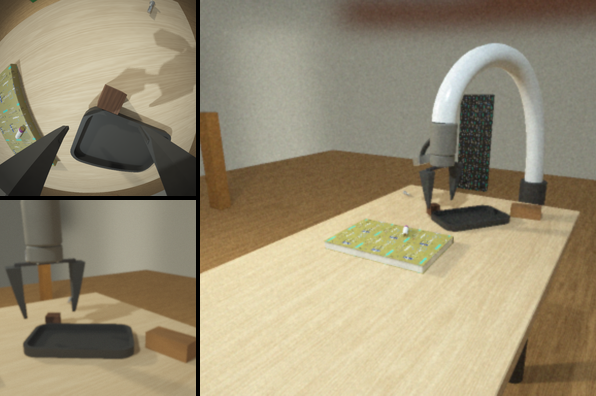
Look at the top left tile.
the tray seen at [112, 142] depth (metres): 0.150
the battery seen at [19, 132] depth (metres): 0.129
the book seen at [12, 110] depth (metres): 0.132
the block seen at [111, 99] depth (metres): 0.109
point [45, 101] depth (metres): 0.142
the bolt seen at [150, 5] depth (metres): 0.090
